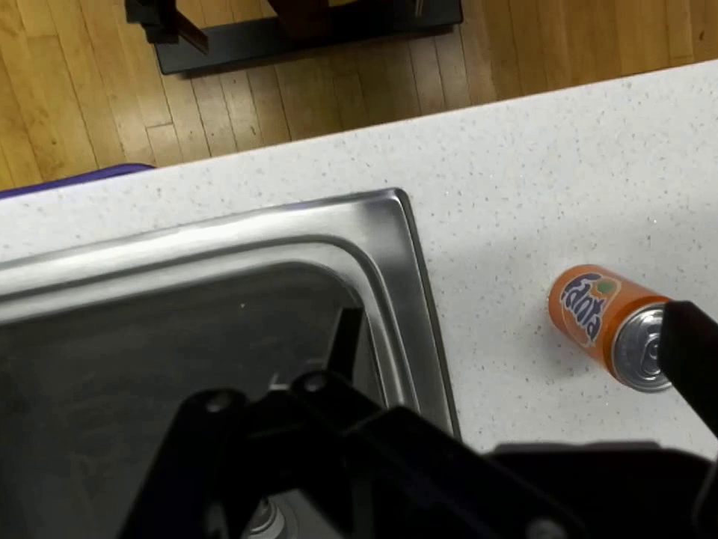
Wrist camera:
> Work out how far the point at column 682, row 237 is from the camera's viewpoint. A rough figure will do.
39 centimeters
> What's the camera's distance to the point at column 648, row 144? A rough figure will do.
37 centimeters
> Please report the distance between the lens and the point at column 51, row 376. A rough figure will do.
54 centimeters
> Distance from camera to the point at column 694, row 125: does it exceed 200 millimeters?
yes
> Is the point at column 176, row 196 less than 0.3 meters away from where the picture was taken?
no
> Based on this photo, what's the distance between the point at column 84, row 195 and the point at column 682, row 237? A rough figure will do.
42 centimeters
